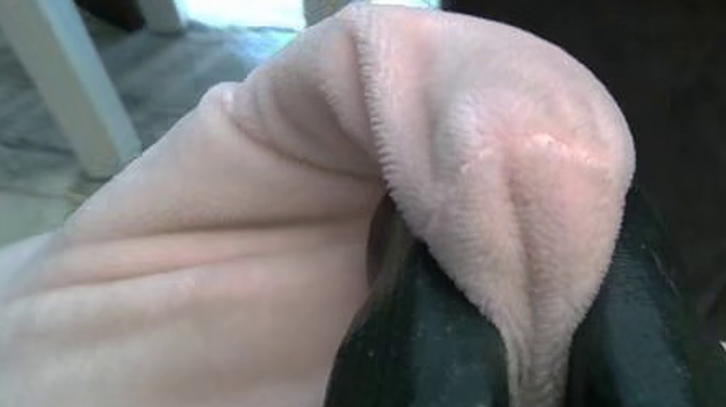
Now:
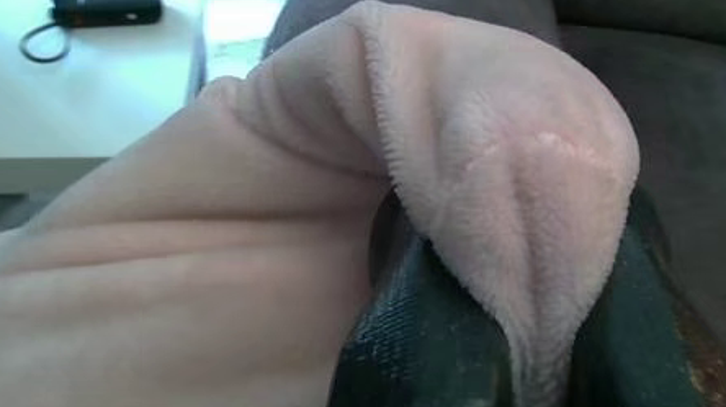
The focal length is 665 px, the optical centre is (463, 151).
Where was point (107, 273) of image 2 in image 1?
moved
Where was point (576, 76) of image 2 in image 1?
on the gripper
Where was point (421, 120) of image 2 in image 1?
moved
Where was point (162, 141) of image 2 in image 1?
moved
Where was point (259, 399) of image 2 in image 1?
moved
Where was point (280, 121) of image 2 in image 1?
moved
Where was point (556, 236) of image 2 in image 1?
moved
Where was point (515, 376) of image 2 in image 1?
on the gripper
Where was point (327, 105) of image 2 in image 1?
on the gripper
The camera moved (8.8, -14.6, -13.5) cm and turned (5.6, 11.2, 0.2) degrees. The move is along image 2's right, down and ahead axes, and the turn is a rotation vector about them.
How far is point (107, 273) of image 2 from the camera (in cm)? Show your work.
In image 1: it moved, so can't triangulate
Estimated depth ≈ 10.4 cm
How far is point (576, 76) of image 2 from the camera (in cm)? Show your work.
In image 1: it moves with the camera, so can't triangulate
Estimated depth ≈ 7.7 cm
